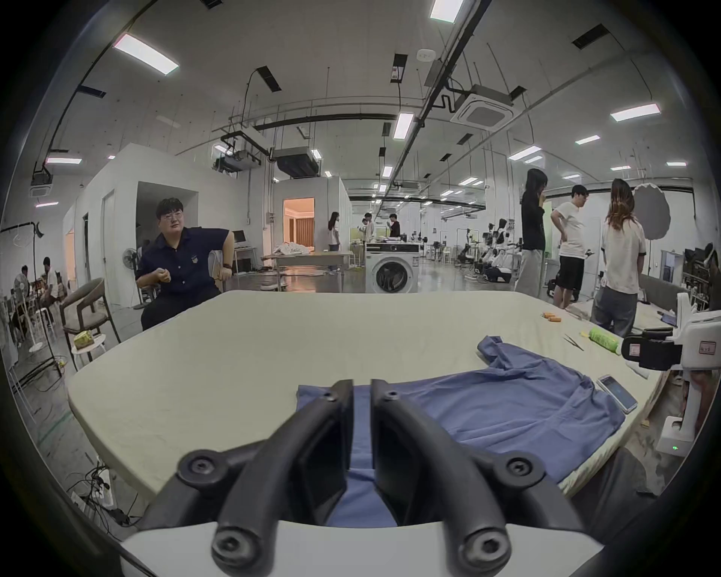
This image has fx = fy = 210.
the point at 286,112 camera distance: 483 centimeters
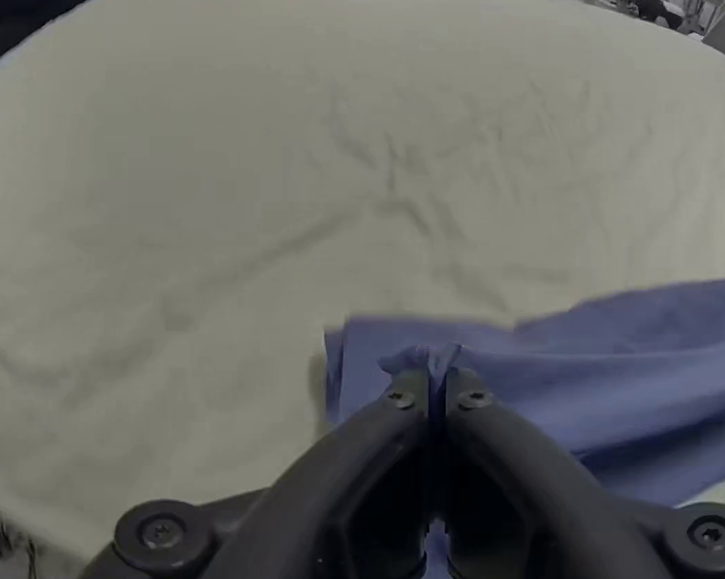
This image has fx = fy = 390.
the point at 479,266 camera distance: 26 centimeters
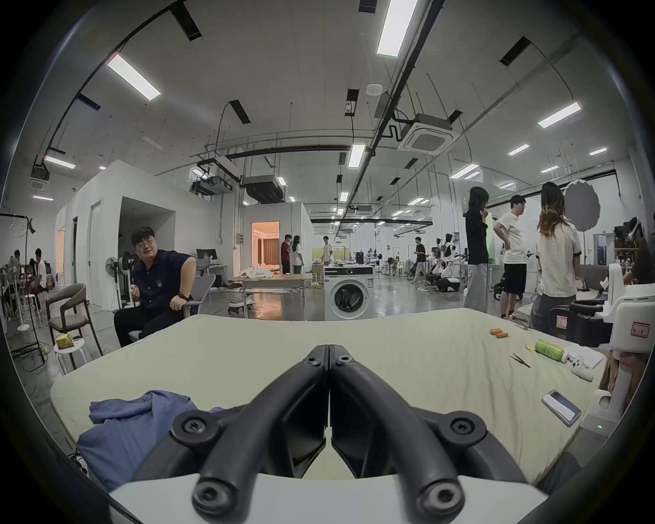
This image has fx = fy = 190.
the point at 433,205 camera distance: 690 centimeters
